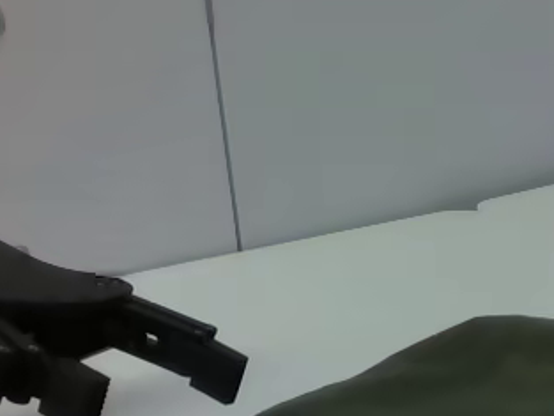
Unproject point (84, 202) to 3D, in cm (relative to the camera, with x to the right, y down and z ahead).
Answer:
(-14.6, -0.4, 82.6)

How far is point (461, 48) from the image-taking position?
0.94 metres

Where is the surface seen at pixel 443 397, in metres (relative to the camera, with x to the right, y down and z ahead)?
(0.077, 0.088, 0.490)

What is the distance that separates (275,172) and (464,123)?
0.616 ft

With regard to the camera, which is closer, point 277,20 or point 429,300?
point 429,300

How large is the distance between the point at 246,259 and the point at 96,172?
0.438 feet

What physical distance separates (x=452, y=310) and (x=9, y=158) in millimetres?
350

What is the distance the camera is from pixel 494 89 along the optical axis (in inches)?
37.87

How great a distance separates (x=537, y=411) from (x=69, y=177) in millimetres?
459

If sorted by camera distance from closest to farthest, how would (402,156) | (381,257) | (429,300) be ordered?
1. (429,300)
2. (381,257)
3. (402,156)

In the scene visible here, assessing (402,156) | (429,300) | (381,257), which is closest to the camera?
(429,300)

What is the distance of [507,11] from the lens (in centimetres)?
95.4

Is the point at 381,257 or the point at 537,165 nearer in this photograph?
the point at 381,257

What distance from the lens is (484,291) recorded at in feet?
2.24

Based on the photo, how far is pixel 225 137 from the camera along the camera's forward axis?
2.838 ft

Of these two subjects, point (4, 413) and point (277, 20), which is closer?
point (4, 413)

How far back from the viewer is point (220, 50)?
85.3 centimetres

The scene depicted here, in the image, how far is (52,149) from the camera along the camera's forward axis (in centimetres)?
81.2

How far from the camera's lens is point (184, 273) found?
826 millimetres

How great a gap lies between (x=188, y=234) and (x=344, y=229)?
0.14m

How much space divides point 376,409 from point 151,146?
410 millimetres

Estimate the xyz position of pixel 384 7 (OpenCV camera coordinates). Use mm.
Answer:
(91, -168, 904)

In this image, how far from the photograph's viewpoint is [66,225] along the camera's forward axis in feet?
2.70
